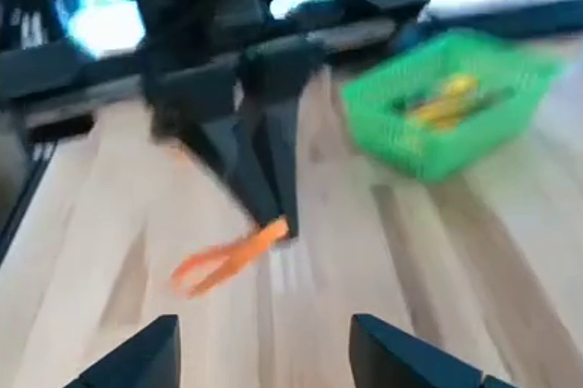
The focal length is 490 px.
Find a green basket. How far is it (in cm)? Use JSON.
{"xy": [427, 152], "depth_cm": 38.1}
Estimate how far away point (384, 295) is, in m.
0.332
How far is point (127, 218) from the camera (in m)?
0.436
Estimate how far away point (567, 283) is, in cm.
31.7
